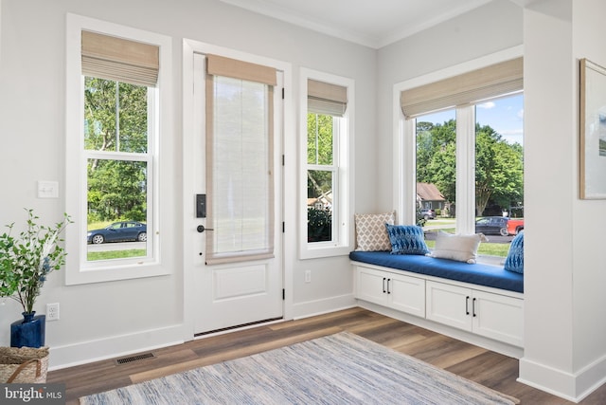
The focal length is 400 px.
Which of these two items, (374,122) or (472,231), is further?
(374,122)

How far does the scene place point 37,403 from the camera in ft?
6.77

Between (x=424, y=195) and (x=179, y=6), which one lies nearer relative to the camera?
(x=179, y=6)

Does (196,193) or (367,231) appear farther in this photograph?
(367,231)

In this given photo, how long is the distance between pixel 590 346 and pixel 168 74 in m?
3.68

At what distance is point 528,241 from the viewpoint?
264 cm

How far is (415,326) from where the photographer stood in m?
3.82

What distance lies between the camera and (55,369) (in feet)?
9.30

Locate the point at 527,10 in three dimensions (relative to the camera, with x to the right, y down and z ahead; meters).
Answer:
(1.49, -1.27, 2.62)

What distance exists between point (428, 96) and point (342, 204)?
148 centimetres

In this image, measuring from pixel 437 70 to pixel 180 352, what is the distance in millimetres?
3586

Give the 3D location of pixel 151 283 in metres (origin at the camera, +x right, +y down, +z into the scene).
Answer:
(-1.25, 0.66, 3.26)

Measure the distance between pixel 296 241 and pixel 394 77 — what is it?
2.18m

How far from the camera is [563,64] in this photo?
96.9 inches

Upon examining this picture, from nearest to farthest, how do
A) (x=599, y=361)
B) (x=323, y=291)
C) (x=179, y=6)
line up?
(x=599, y=361), (x=179, y=6), (x=323, y=291)

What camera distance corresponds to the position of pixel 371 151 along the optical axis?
470cm

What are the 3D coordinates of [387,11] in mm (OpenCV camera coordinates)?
(845, -1897, 3955)

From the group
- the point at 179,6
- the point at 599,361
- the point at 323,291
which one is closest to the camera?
the point at 599,361

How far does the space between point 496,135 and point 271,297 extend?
104 inches

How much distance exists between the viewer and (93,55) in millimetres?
3014

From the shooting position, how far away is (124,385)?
261cm

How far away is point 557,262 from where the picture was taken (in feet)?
8.16

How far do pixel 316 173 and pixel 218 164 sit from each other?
1205 millimetres
